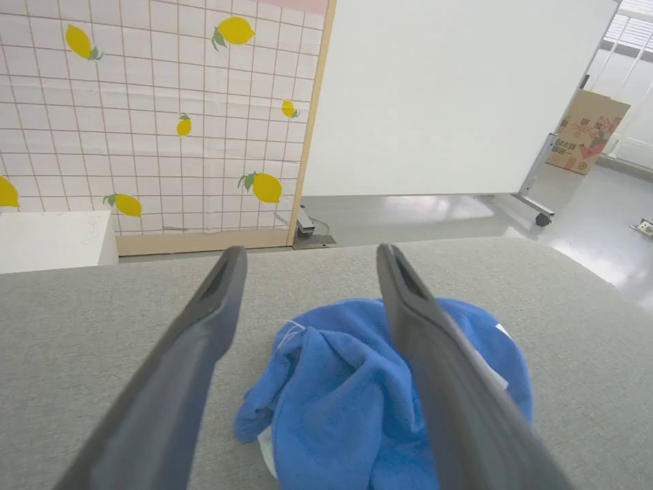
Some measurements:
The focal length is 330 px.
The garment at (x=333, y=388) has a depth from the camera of 0.190 m.
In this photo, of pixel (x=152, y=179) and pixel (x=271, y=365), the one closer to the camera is pixel (x=271, y=365).
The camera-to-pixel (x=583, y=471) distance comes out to 0.247 m.
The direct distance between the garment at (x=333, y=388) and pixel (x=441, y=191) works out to 1.331 m.
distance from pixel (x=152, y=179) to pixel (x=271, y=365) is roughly 0.684 m
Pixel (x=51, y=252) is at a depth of 0.595 m.
